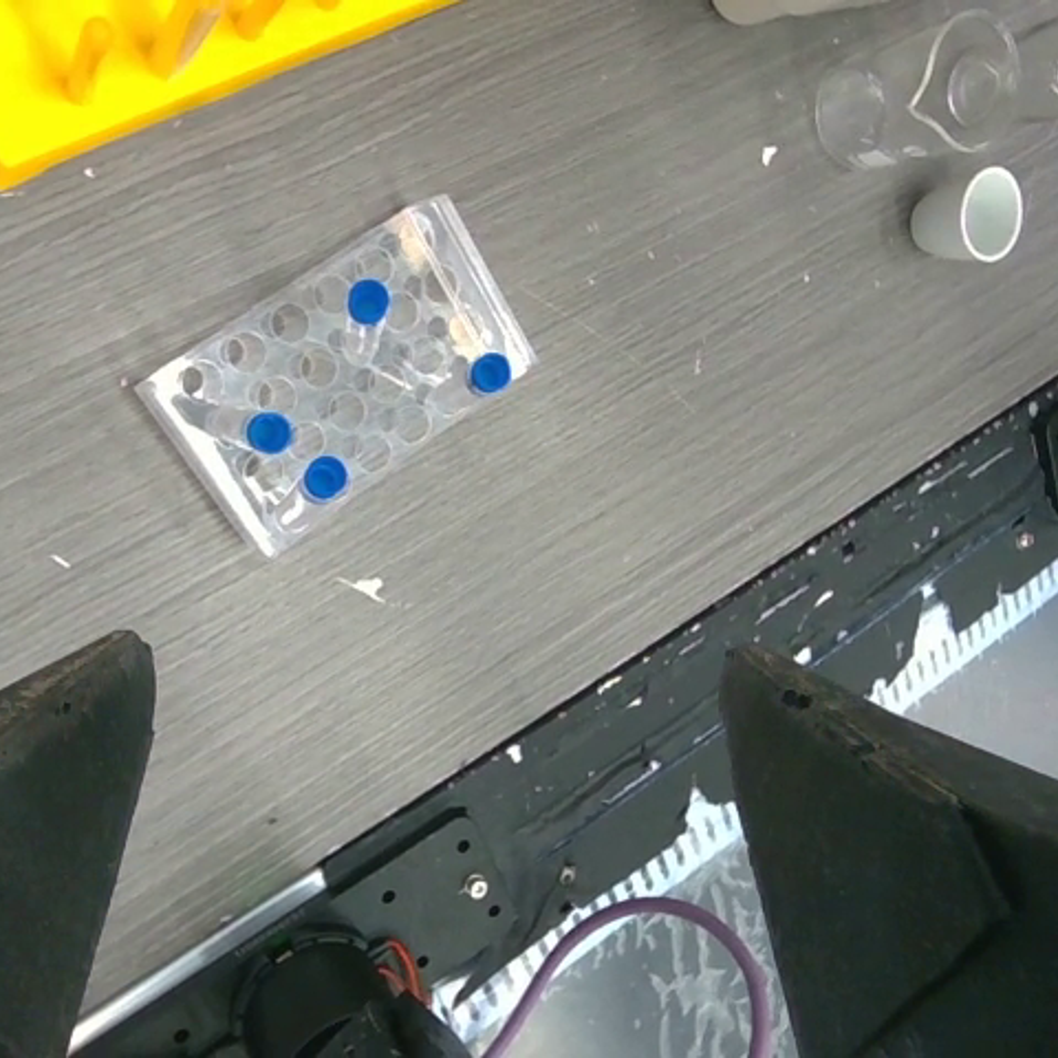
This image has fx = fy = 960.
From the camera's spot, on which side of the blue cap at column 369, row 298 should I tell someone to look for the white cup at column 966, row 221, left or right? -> Right.
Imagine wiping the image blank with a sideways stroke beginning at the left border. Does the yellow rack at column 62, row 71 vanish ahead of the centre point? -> Yes.
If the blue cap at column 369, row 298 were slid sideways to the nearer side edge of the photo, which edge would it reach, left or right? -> Left.
